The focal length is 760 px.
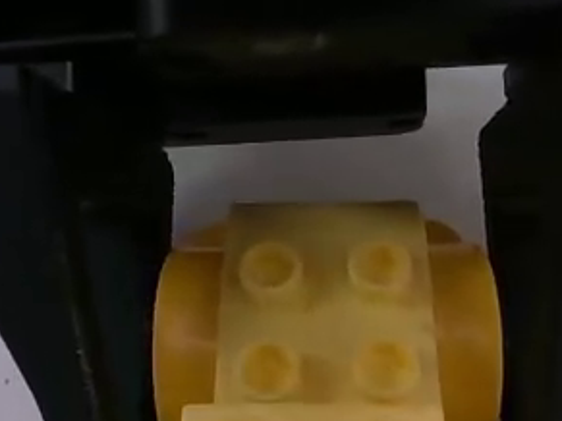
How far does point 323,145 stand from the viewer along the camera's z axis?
178 millimetres

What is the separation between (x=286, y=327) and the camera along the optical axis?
103 mm

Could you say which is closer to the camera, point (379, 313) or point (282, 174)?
point (379, 313)

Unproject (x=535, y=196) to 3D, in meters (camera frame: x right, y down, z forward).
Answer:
(0.033, -0.002, 0.099)

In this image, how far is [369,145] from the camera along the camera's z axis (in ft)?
0.581

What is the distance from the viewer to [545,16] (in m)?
0.085

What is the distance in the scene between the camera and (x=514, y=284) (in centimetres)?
11.0

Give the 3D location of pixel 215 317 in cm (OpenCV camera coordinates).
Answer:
(-0.9, 1.5, 10.7)

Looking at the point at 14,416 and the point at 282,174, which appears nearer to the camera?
the point at 14,416

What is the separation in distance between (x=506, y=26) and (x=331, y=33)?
0.81 inches

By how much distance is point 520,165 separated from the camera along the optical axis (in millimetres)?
107

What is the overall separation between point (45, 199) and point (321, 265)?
1.51 inches

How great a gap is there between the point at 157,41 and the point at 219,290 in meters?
0.038

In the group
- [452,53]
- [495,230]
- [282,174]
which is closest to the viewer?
[452,53]

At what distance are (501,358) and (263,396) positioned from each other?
0.119 feet

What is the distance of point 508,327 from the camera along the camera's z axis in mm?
112

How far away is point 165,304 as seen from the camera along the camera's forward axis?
4.31 inches

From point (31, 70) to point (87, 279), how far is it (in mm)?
27

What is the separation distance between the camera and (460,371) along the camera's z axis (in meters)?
0.104

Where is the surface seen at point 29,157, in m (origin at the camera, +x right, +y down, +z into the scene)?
(-0.030, -0.006, 0.092)

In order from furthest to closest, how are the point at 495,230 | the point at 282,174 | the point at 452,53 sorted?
the point at 282,174, the point at 495,230, the point at 452,53

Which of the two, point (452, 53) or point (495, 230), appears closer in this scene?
point (452, 53)
